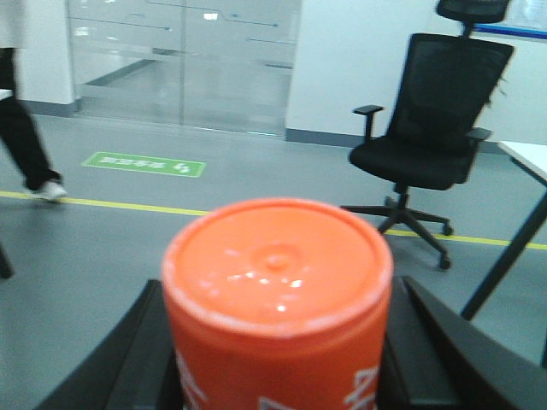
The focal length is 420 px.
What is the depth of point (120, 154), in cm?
284.2
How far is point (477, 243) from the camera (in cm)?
221.8
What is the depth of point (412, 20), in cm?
307.9
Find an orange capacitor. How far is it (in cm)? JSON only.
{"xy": [278, 298], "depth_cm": 7.4}
